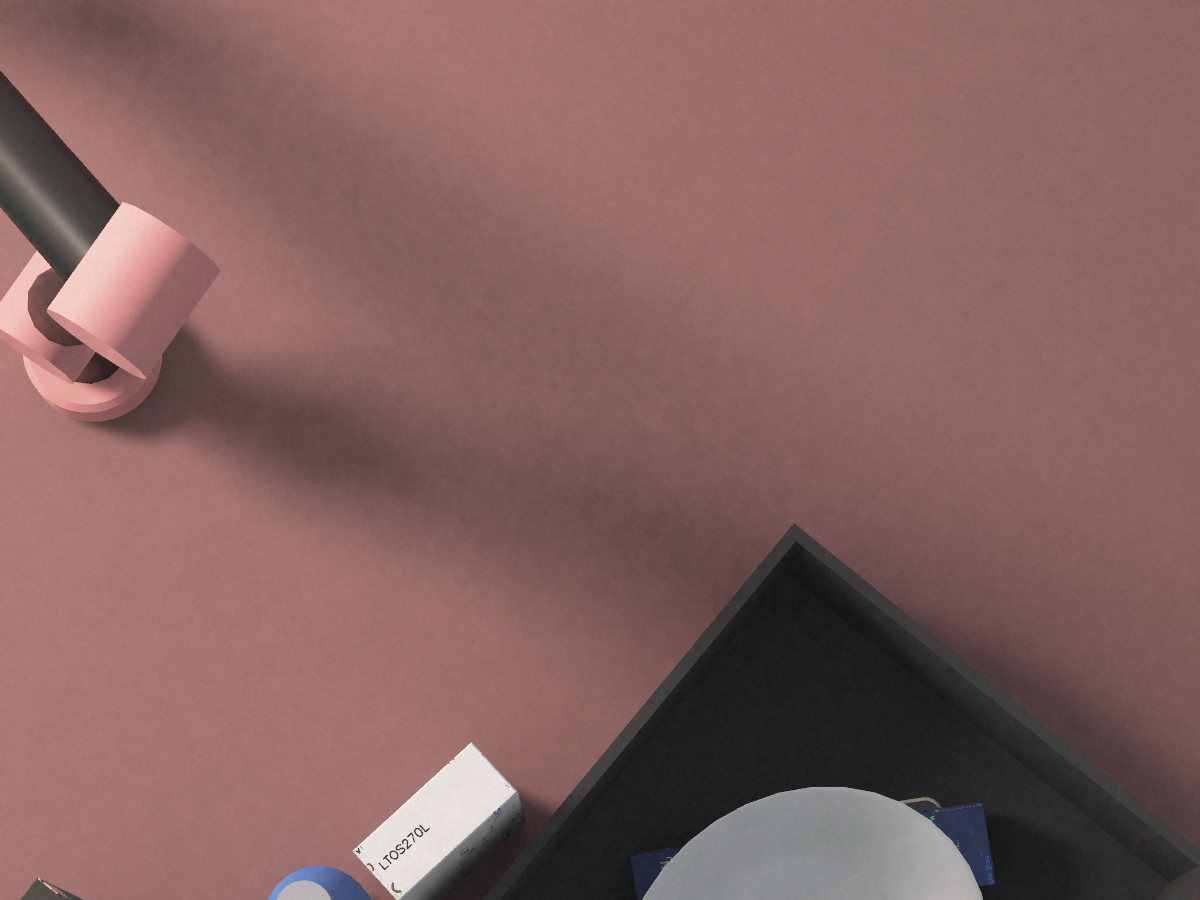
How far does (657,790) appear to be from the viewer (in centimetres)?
217.2

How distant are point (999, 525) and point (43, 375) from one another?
22.53 inches

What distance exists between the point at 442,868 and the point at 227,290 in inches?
16.10

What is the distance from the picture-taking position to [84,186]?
187.2 centimetres

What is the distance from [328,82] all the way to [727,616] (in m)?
0.436

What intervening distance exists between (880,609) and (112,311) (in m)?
0.496

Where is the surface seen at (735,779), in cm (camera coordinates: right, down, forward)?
(7.9, 19.3, 217.3)

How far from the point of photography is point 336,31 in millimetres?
2264

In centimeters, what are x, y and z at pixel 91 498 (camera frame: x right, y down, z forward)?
(-30.3, 2.9, 221.0)

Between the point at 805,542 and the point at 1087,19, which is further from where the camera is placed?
the point at 1087,19

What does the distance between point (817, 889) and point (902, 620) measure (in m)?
0.157

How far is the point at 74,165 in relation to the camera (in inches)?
74.27

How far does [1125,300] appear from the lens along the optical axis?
7.312 feet

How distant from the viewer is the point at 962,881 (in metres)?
2.059

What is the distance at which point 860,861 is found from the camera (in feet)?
6.748

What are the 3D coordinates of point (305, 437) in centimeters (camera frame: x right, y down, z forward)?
(-17.6, -0.7, 221.6)

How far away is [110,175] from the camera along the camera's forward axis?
2.248 meters

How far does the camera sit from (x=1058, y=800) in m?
2.169

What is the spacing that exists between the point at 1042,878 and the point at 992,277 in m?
0.361
